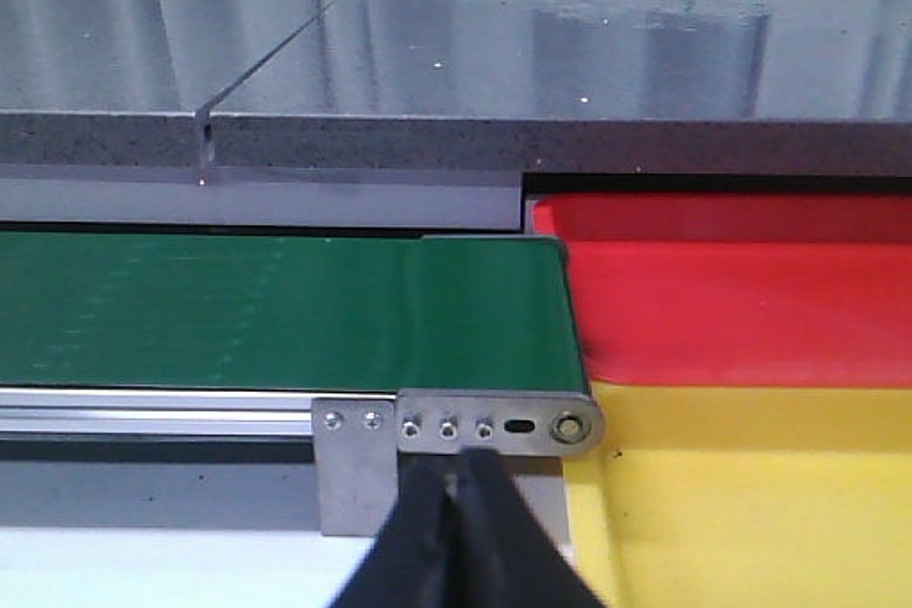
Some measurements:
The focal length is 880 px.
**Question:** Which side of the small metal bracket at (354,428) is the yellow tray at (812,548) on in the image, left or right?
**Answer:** Right

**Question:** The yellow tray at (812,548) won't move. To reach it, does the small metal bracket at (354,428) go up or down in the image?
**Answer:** Down

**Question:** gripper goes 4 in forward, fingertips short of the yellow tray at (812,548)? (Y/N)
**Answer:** Y

